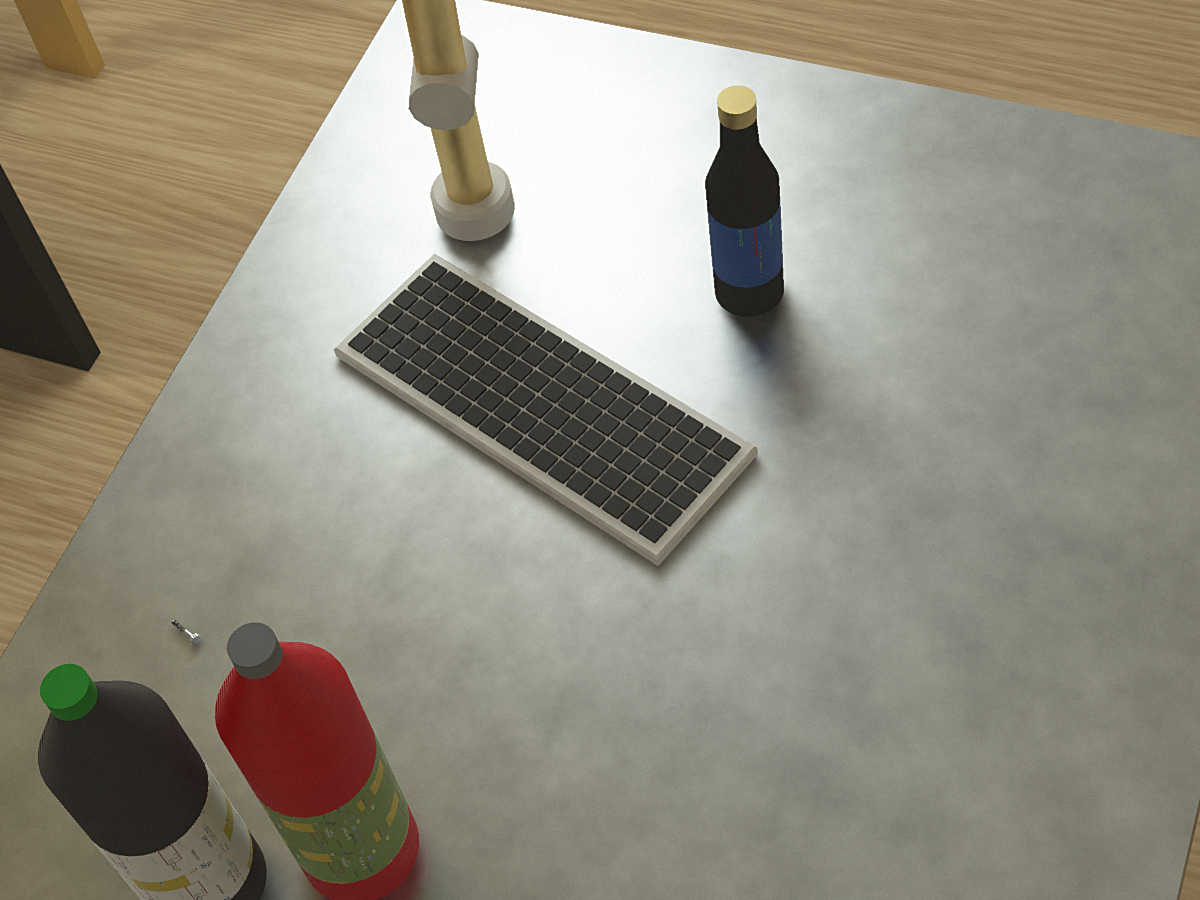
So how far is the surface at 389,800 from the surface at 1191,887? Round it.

4 feet.

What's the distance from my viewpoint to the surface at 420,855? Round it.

5 feet.

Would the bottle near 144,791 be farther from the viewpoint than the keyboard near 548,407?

Nope.

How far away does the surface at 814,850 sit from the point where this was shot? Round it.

4 feet.

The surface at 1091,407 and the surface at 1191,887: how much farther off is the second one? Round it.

2 feet.

